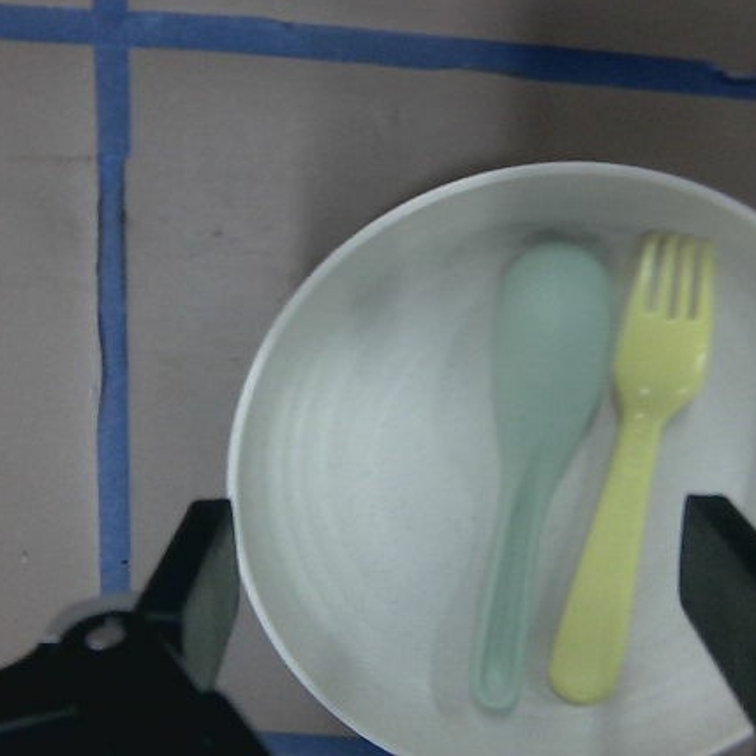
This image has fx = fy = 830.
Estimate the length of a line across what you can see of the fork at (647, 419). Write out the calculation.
Real size ≈ 15.4 cm
Edges: (588, 701), (687, 236)
Size in pixels = √((687 - 588)² + (701 - 236)²) = 475 px
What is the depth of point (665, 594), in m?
0.287
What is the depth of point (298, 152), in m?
0.247
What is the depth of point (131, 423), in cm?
26.6
